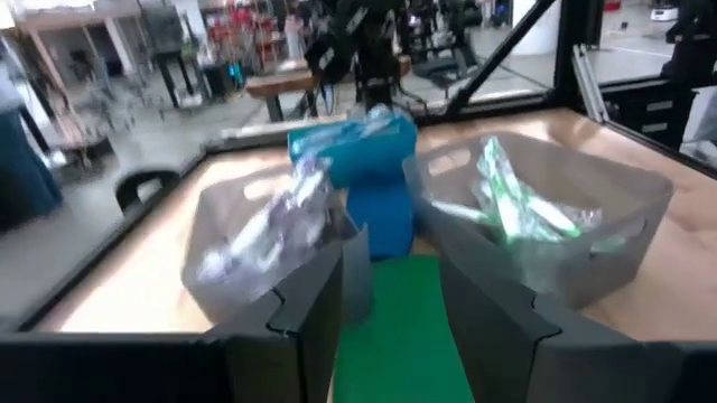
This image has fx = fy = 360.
How far from the tips of my gripper is the grey bin at (578, 179) in m?
Answer: 0.302 metres
What is the projected distance from the fingertips to the teal bin at (366, 158) along the approach direction in m?
Answer: 0.418 metres
What lateral offset do the fingertips have to make up to be aligned with the teal bin at (366, 158) in m?
Answer: Left 0.004 metres
